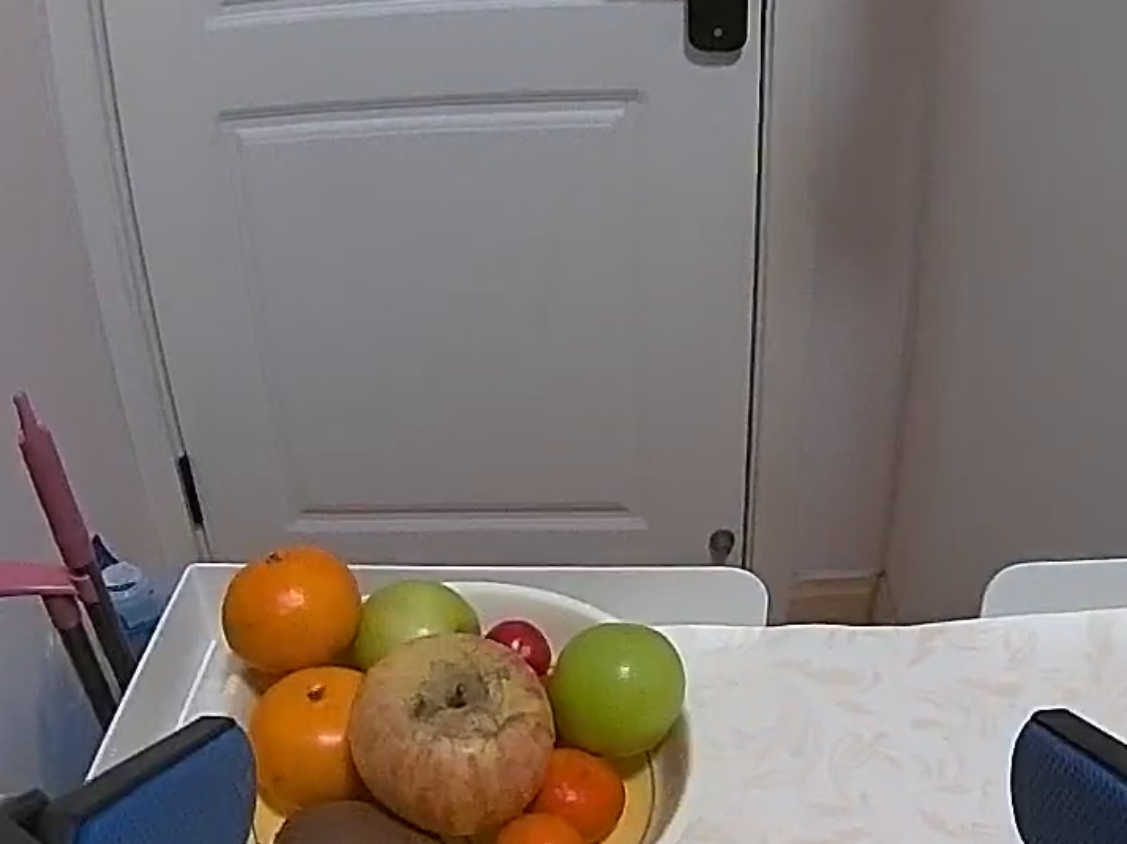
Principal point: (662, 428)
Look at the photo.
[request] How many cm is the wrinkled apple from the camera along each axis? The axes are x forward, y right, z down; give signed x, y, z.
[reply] (38.8, -6.2, 9.3)
